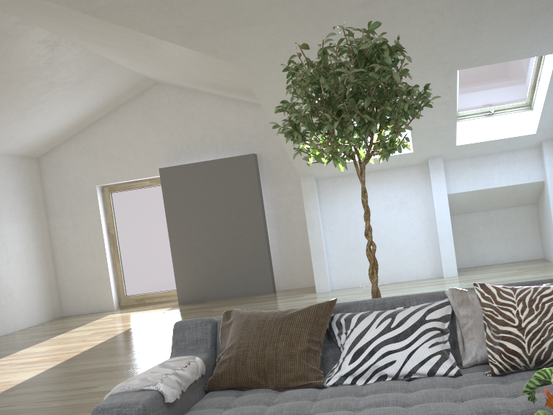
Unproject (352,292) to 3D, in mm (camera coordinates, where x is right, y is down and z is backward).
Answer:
(1053, 1180, -8852)

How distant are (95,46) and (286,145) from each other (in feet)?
8.71

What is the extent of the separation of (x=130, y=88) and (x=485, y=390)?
30.7 ft

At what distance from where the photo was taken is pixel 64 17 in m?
6.54

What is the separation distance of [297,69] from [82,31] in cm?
454

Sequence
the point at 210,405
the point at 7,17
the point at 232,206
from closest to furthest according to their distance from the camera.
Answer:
the point at 210,405 < the point at 7,17 < the point at 232,206

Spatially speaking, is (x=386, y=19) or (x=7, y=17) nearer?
(x=386, y=19)

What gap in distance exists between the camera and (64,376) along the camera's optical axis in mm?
5755

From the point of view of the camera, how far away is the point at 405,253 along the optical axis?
9240mm

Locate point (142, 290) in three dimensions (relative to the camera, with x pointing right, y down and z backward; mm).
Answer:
(-2324, 1439, -11267)

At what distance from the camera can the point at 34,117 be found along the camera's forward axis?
32.3ft

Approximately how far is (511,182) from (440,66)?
274cm

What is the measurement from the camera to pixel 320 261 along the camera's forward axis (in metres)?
9.34

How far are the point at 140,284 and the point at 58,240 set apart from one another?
1.59m

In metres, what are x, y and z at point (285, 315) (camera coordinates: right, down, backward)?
(0.04, 0.46, -2.75)

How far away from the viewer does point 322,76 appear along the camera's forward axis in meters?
3.24

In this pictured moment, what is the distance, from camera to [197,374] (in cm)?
267

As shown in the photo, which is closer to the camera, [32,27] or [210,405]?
[210,405]

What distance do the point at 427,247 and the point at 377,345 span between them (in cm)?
689

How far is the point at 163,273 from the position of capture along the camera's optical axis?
11.2 metres

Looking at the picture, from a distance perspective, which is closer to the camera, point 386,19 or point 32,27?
point 386,19

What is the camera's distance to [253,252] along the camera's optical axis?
405 inches

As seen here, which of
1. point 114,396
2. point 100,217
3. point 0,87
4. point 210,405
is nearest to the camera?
point 114,396
